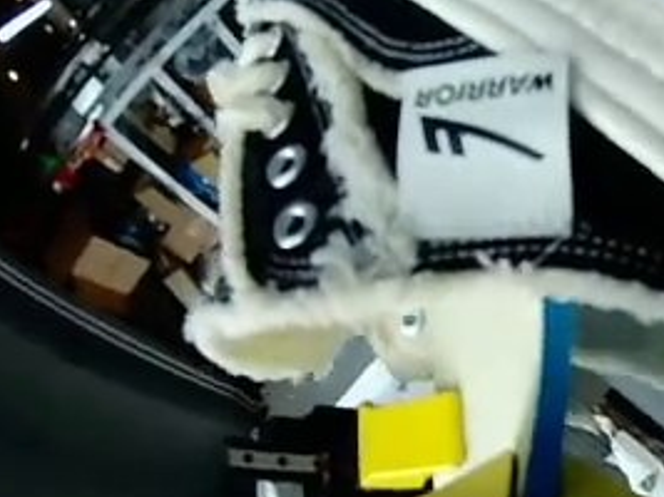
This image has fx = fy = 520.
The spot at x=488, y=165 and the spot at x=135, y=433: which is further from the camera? the spot at x=135, y=433
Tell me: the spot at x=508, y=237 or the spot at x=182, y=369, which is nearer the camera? the spot at x=508, y=237
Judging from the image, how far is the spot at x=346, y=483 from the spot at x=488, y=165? 0.163 m
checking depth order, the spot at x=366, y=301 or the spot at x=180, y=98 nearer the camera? the spot at x=366, y=301
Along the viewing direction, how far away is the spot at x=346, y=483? 0.205 m
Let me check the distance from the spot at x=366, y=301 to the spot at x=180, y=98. 2.667 m
